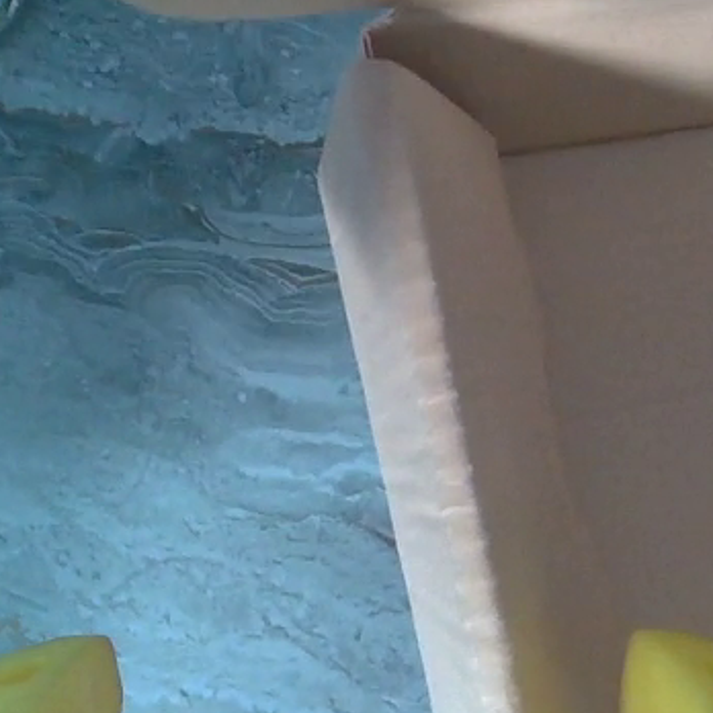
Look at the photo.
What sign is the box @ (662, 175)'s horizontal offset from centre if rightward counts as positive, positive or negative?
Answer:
positive
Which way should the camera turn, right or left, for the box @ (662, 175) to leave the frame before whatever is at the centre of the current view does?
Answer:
left
